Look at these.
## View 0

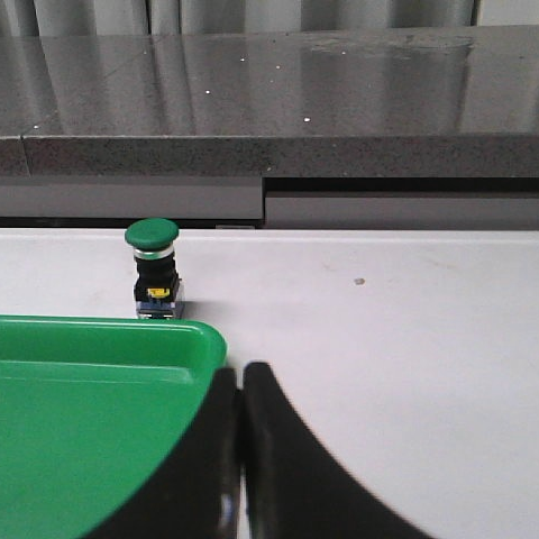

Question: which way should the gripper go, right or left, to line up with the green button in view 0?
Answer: Left.

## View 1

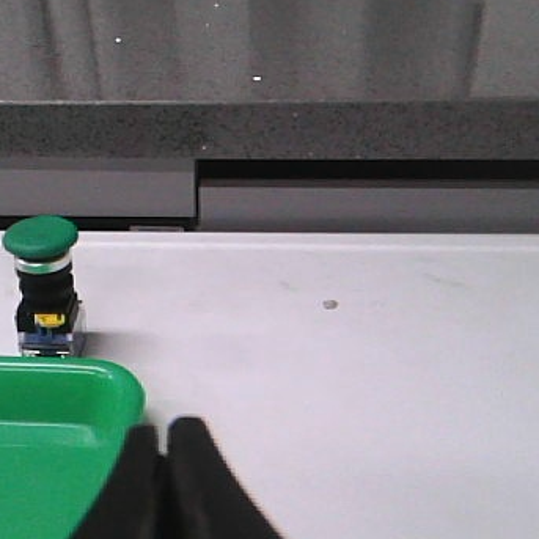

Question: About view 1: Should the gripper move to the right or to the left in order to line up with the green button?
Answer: Left.

